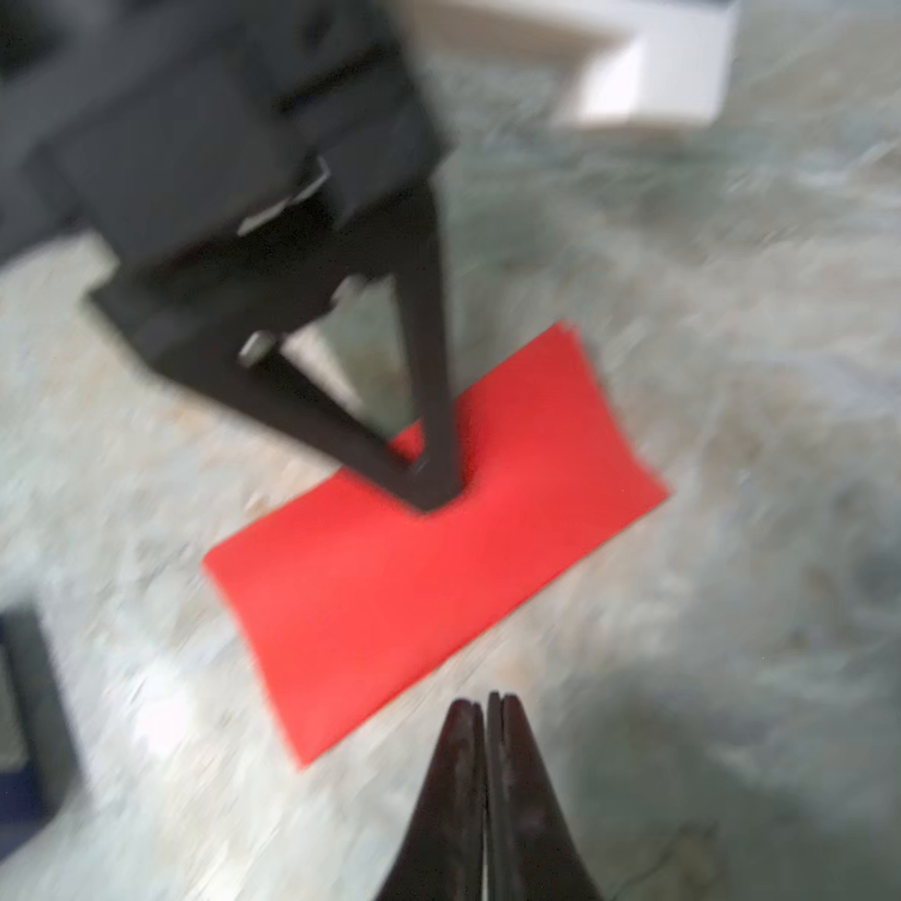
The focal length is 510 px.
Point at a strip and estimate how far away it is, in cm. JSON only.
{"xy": [402, 577], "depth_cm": 13.9}
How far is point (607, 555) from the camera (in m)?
0.139
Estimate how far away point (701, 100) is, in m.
0.107
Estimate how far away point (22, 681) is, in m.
0.136
